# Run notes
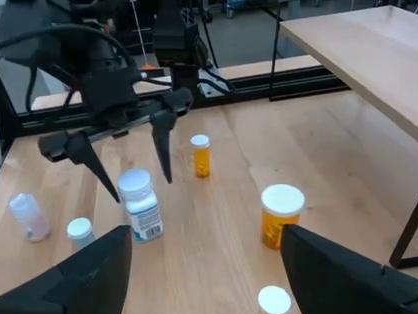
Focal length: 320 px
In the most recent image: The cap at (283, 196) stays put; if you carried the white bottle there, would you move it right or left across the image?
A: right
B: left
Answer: A
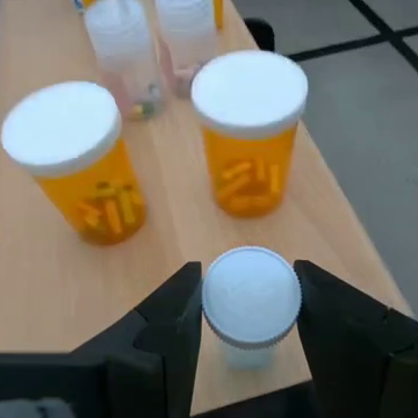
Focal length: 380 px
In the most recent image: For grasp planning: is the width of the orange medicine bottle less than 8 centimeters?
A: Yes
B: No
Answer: A
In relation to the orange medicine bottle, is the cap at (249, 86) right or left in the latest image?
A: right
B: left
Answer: A
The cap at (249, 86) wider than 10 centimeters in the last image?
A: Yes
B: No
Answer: B
